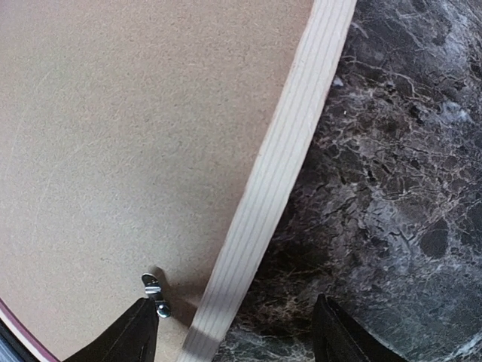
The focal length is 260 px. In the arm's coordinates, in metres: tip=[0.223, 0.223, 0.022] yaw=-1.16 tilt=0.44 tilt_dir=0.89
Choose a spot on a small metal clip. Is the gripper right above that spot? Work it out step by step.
Small metal clip: pixel (153, 289)
Going straight down, the gripper lands at: (238, 305)
Offset right in the picture ≈ -0.039 m
Offset up in the picture ≈ 0.003 m
Picture right, in the arm's axes = (cos(yaw), sin(yaw)) = (cos(-1.16), sin(-1.16)) = (0.399, -0.917)
Picture up, in the arm's axes = (-sin(yaw), cos(yaw)) = (0.917, 0.399)
Move = offset right · picture right + offset up · picture up = -0.039 · (0.399, -0.917) + 0.003 · (0.917, 0.399) = (-0.013, 0.037) m
Target = tip + move = (0.223, 0.223) + (-0.013, 0.037) = (0.210, 0.260) m
Distance to move = √((-0.013)² + 0.037²) = 0.039 m
Lined up (within 0.02 m)? 0.039 ≥ 0.02, so no
